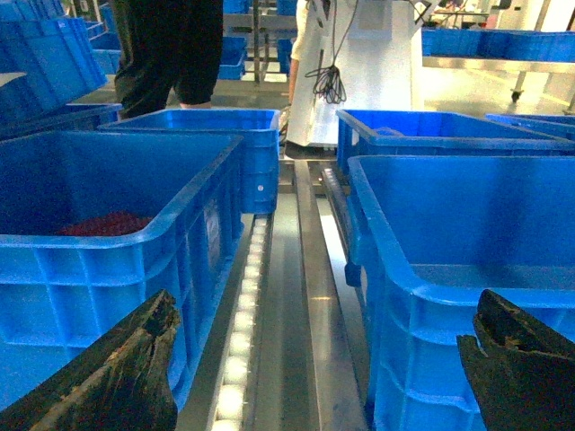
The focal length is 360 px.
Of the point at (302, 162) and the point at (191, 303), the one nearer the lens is the point at (191, 303).
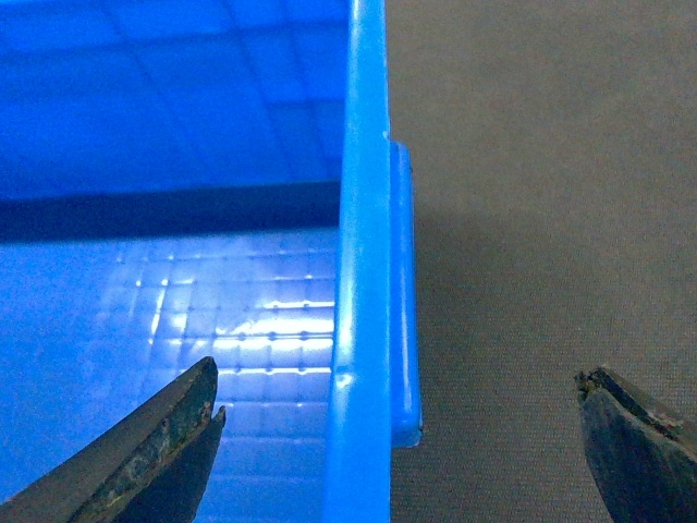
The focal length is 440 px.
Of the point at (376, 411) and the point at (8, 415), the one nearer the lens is the point at (376, 411).
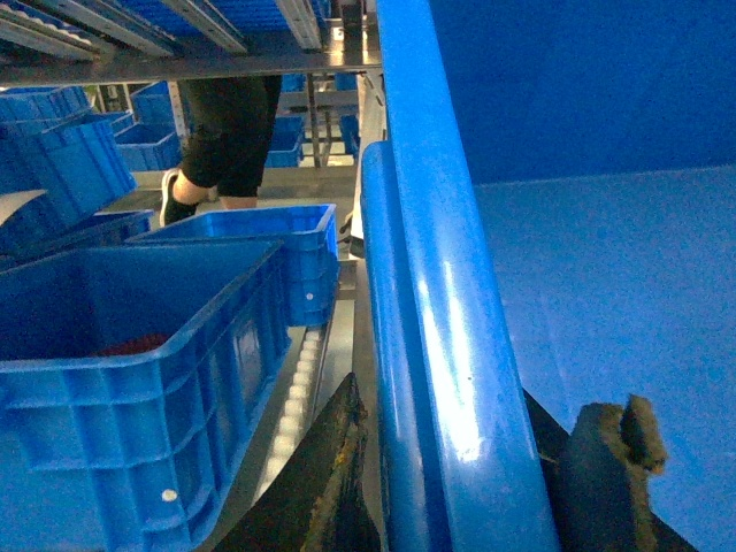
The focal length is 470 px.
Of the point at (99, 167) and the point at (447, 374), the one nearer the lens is the point at (447, 374).
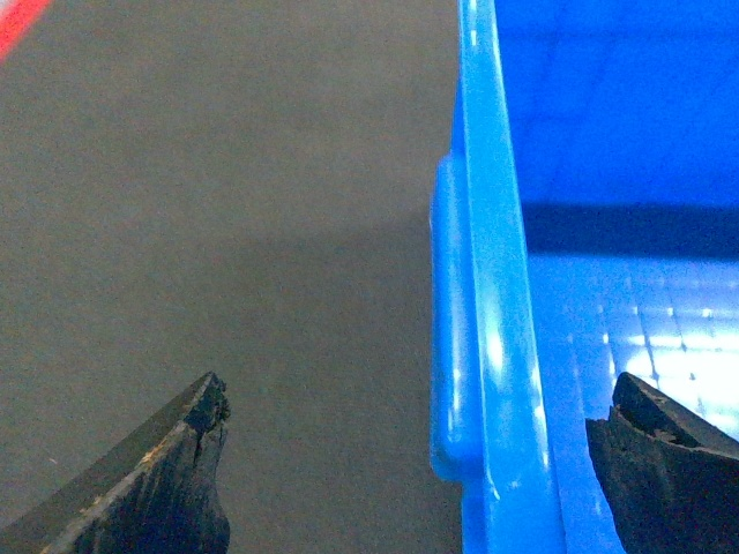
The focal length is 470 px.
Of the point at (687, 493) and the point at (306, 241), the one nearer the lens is the point at (687, 493).
